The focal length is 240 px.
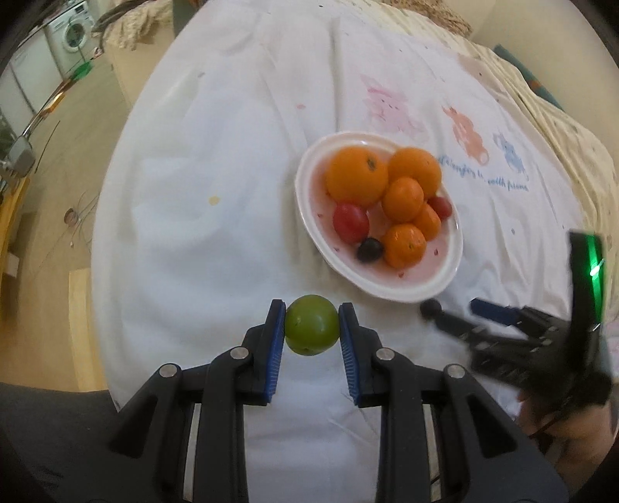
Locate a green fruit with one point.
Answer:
(312, 324)

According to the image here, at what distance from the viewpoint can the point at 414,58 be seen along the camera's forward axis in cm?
41.6

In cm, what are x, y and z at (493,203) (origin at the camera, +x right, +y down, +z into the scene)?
(28.8, -7.2, 29.1)

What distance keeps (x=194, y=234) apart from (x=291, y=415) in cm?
15.8

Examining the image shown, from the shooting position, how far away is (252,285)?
0.592ft

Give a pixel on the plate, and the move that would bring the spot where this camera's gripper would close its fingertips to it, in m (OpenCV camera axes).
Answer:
[410, 292], offset (0.089, 0.004, 0.066)

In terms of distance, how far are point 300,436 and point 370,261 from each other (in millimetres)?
161

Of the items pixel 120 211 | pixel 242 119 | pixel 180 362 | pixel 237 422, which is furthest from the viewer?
pixel 242 119

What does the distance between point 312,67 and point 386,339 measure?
0.390 meters

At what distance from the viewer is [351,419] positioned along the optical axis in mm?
153

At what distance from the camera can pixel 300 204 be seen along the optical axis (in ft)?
0.642

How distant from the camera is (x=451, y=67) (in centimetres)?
47.1

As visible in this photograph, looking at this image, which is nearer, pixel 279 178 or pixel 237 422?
pixel 237 422

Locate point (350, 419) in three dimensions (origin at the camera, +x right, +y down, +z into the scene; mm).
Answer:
(32, 137, 153)

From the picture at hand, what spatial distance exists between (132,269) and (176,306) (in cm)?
5.0

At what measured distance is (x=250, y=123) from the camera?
231 mm

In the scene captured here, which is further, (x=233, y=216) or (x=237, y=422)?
(x=233, y=216)

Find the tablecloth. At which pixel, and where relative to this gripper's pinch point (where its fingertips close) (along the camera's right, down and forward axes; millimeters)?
(240, 163), offset (-66, -116, 78)

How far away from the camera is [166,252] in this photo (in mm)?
160

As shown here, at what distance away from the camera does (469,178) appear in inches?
11.61
